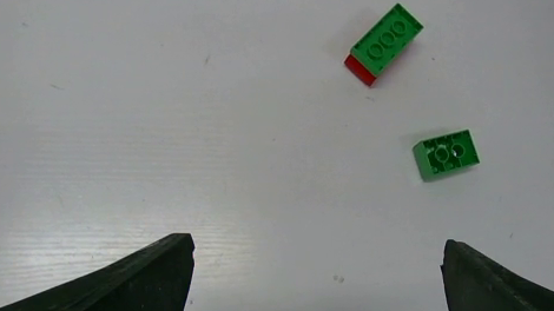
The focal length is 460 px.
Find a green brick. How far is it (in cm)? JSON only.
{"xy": [393, 33], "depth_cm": 39.6}
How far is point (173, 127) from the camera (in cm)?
36.7
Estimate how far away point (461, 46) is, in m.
0.442
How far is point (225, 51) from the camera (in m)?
0.388
